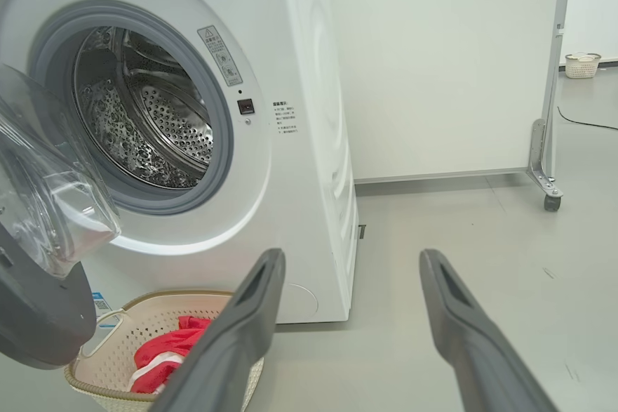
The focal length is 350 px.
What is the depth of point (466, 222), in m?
0.93
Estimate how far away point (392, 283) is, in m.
0.77
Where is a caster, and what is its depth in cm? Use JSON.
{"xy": [552, 201], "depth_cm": 90.2}
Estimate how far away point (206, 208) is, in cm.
55.9
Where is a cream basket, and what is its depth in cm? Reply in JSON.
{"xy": [100, 370], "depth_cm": 53.9}
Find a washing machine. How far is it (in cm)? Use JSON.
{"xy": [181, 51], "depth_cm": 42.8}
